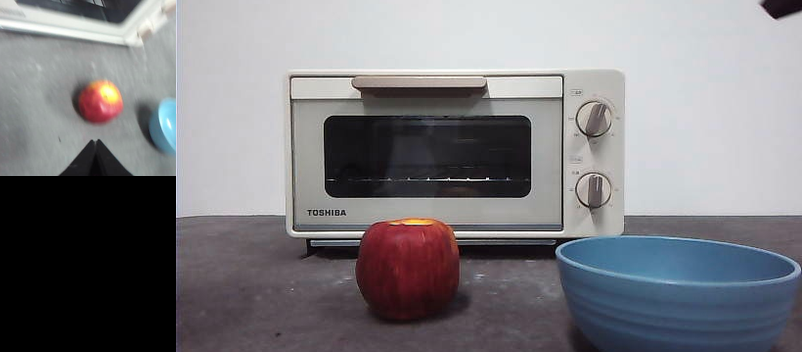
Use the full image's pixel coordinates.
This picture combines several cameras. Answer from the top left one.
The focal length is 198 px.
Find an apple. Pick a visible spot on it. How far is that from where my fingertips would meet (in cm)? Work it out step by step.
Where the fingertips would meet: pixel (97, 144), depth ≈ 12.3 cm
Apple: pixel (101, 101), depth ≈ 32.1 cm
Ahead = object depth − fingertip depth = 32.1 − 12.3 = 19.8 cm
Right of the fingertips ≈ 0.7 cm
Down from the fingertips ≈ -2.3 cm
Total distance = √(ahead² + right² + down²) = √(19.8² + 0.7² + (-2.3)²) = 19.9 cm
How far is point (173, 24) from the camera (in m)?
0.801
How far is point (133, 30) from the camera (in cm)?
46.5
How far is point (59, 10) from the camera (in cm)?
34.6
